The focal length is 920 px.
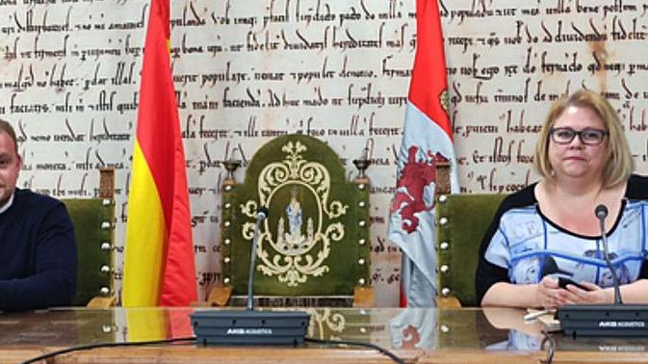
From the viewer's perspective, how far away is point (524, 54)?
401cm

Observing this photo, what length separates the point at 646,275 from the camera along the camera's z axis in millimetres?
2523

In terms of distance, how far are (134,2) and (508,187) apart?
184cm

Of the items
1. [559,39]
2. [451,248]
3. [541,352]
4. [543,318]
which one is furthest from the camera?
[559,39]

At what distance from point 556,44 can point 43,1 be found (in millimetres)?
2254

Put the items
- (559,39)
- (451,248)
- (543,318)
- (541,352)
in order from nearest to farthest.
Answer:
(541,352) → (543,318) → (451,248) → (559,39)

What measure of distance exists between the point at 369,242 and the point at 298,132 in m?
0.57

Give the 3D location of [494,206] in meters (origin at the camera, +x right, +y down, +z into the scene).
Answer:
(0.61, 0.09, 3.39)

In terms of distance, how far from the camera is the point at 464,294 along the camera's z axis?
11.1 feet

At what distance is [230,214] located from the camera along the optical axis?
3916mm

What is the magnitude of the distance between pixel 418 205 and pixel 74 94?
1.63 m

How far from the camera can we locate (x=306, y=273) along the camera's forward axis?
3.85 m

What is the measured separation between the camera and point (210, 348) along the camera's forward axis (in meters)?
1.65

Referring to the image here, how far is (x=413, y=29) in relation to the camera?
160 inches

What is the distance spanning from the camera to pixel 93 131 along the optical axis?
4.12 metres

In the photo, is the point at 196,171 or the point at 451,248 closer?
the point at 451,248

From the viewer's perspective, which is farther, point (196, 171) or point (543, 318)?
point (196, 171)

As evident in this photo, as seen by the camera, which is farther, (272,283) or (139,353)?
(272,283)

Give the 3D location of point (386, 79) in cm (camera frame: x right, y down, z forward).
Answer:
(27, -44, 405)

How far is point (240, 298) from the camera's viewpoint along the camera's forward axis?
12.7 feet

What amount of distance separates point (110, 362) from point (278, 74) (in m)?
2.59

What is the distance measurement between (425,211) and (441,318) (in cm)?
158

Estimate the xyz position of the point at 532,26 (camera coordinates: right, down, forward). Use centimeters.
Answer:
(88, -65, 401)
